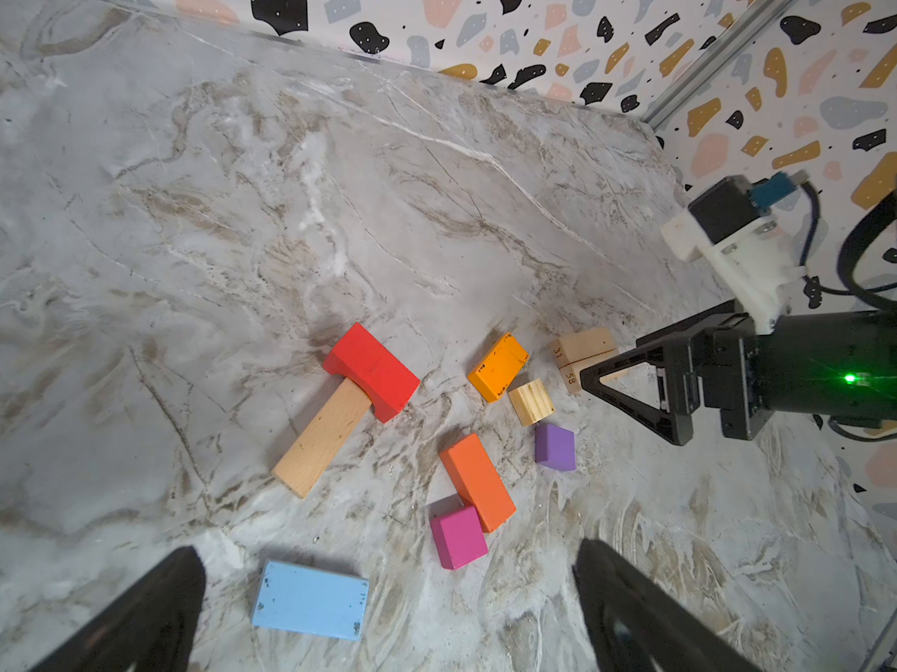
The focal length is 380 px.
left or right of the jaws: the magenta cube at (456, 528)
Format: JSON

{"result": "right"}

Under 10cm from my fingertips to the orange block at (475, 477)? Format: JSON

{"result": false}

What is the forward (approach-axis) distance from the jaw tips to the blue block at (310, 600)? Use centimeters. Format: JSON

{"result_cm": 7.0}

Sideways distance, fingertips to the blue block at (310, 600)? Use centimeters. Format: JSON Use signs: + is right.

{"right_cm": -4.5}

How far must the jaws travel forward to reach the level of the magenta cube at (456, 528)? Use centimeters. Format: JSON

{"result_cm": 11.8}

